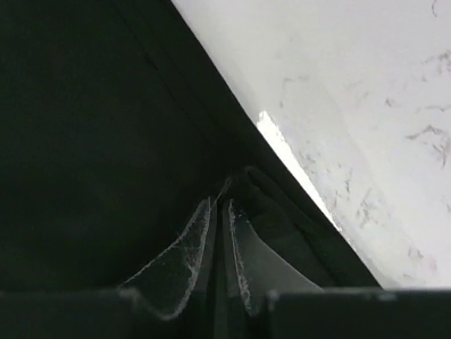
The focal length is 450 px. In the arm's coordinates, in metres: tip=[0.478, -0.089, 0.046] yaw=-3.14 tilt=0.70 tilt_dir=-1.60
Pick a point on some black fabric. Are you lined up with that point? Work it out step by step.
Black fabric: pixel (51, 121)
Where the gripper would land if it went straight down: (218, 193)
Gap right in the picture: about -0.063 m
Gap up in the picture: about 0.028 m
Picture right, in the arm's axes = (cos(yaw), sin(yaw)) = (cos(-3.14), sin(-3.14)) = (-1.000, -0.002)
Picture up, in the arm's axes = (-sin(yaw), cos(yaw)) = (0.002, -1.000)
Move = gap right * picture right + gap up * picture up = -0.063 * (-1.000, -0.002) + 0.028 * (0.002, -1.000) = (0.063, -0.028) m
New position = tip + move = (0.478, -0.089) + (0.063, -0.028) = (0.541, -0.117) m
Length of the move = sqrt(0.063^2 + (-0.028)^2) = 0.069 m
Lined up (within 0.02 m)? 0.069 >= 0.02, so no
